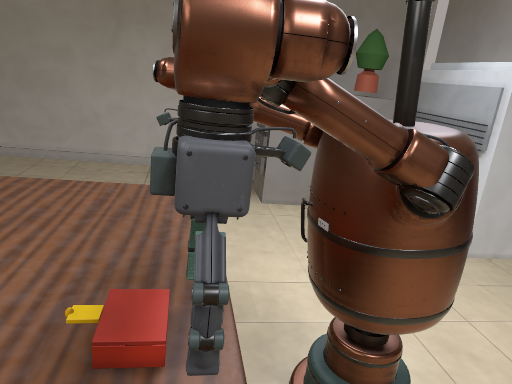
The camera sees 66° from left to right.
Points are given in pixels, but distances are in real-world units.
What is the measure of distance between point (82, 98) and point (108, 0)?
122.8 cm

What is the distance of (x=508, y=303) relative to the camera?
109.94 inches

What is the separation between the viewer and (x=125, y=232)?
1303mm

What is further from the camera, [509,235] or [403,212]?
[509,235]

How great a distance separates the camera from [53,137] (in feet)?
16.731

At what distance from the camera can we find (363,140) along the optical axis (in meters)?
0.670

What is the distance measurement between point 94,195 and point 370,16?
4.915 metres

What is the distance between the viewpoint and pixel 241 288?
2581 millimetres

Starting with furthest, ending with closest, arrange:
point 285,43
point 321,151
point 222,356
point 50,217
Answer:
point 50,217
point 321,151
point 222,356
point 285,43

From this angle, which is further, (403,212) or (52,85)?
(52,85)

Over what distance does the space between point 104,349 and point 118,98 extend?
4.864m

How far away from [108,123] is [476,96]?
13.869 ft

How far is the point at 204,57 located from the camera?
287 mm

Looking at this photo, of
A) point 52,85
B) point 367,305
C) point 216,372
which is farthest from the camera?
point 52,85

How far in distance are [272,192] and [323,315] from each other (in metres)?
2.092

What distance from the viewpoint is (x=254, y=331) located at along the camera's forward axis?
2165 mm

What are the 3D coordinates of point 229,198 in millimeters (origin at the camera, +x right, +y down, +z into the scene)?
(-21, 5, 307)

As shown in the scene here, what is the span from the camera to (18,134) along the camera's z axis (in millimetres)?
5019

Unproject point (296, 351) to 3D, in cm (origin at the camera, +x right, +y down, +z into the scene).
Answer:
(21.0, 82.9, 204.5)

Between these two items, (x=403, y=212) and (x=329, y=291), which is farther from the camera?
(x=329, y=291)

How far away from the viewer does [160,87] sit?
5.133 meters

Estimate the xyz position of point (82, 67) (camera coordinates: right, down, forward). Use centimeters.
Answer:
(-216.5, -155.4, 491.1)

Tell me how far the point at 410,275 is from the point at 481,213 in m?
3.014
